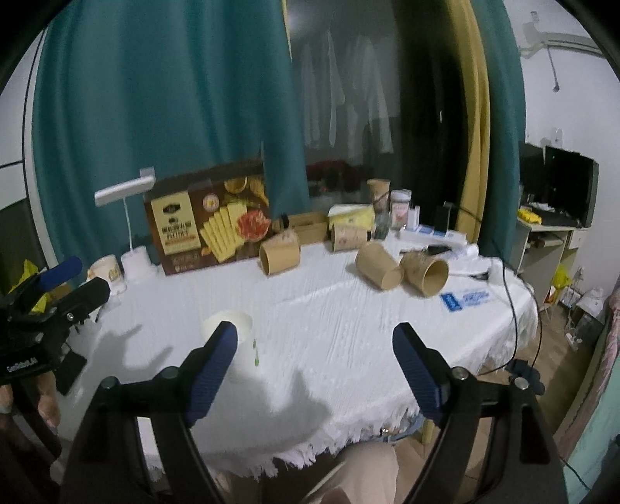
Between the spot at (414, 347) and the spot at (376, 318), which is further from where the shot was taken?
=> the spot at (376, 318)
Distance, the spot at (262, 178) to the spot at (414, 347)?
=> 0.549m
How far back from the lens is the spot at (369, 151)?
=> 1.224m
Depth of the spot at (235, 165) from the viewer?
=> 0.522m
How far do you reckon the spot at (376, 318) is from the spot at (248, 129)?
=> 0.588m
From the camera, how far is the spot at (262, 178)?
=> 0.554m
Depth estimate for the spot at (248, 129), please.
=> 0.587m
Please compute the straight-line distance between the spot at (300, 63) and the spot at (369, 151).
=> 0.623m
